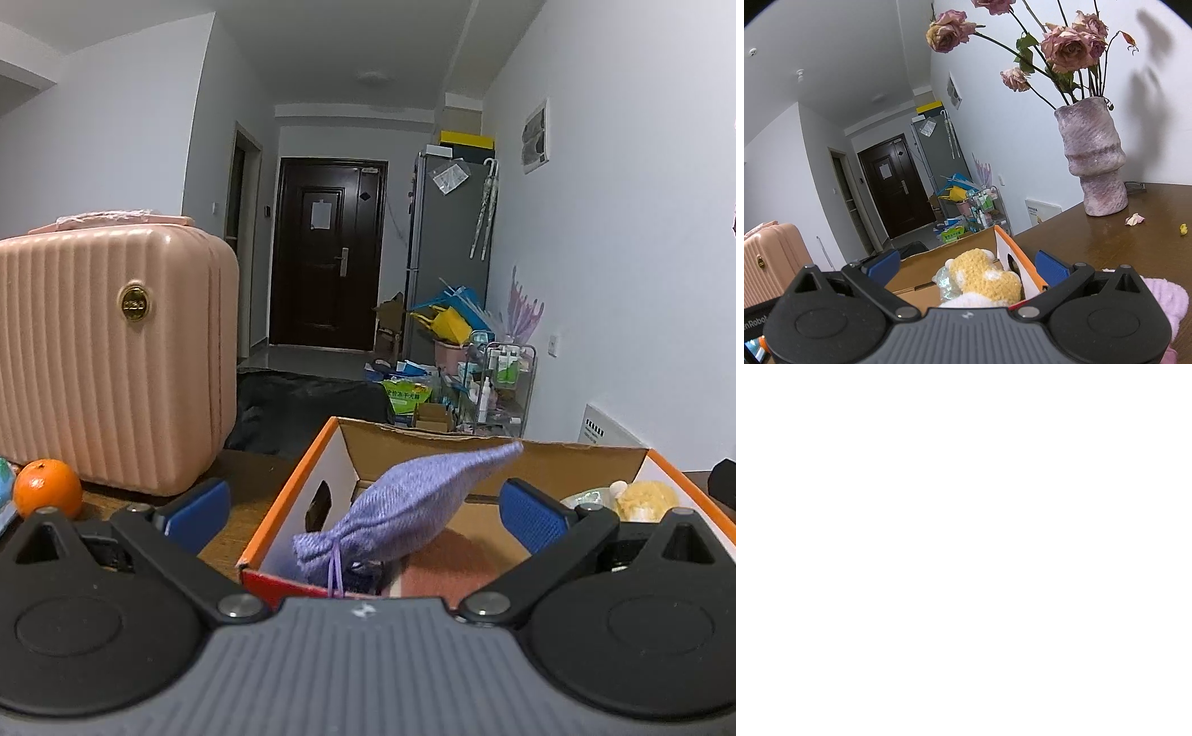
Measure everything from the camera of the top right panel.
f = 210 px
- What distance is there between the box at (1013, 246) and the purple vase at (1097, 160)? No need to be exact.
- 24cm
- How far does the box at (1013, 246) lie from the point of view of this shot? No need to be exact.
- 27cm
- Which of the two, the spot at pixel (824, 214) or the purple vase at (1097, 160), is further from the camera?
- the spot at pixel (824, 214)
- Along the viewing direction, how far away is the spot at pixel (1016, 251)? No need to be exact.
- 25cm
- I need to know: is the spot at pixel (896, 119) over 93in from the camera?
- yes
